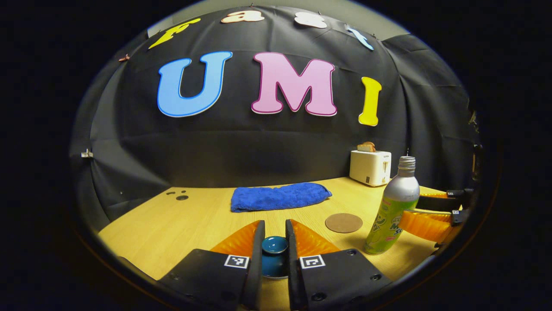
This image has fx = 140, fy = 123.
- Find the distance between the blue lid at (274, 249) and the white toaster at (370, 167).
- 57.1 cm
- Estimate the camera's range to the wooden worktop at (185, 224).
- 26.2 cm
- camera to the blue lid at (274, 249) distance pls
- 8.4 cm
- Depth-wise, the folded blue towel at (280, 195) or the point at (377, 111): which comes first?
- the folded blue towel at (280, 195)
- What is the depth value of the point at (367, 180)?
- 50.9 cm
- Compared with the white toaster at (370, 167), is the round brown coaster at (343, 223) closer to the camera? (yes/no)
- yes
